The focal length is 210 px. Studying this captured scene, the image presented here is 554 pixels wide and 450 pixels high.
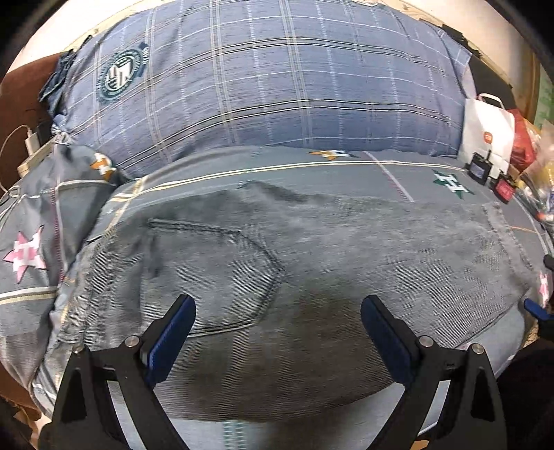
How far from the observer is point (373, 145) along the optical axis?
433mm

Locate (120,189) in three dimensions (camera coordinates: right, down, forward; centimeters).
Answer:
(-33.9, -10.3, 36.5)

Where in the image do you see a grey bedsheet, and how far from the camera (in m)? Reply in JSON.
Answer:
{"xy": [398, 177], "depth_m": 0.306}

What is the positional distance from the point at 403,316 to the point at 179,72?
0.532 metres

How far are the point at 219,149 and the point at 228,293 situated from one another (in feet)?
1.104

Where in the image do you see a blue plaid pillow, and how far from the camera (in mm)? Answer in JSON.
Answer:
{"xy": [277, 80], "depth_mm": 341}

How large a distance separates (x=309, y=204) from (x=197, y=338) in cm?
18.2

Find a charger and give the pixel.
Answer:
[31, 144]

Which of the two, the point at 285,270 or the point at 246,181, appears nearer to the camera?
the point at 285,270

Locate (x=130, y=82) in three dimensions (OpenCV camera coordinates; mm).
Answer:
(-322, -341, 289)

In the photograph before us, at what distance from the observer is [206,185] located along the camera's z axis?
1.053ft

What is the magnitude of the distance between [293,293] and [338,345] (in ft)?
0.184

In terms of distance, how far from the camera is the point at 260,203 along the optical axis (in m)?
0.237

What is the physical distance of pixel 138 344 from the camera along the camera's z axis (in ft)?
0.206

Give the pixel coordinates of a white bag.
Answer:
(488, 132)

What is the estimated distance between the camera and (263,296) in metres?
0.165

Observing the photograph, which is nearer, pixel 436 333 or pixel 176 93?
pixel 436 333

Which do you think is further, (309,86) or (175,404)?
(309,86)

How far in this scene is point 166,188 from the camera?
33.2 centimetres

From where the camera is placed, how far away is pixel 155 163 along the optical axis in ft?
1.318

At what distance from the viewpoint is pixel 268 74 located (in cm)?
33.4
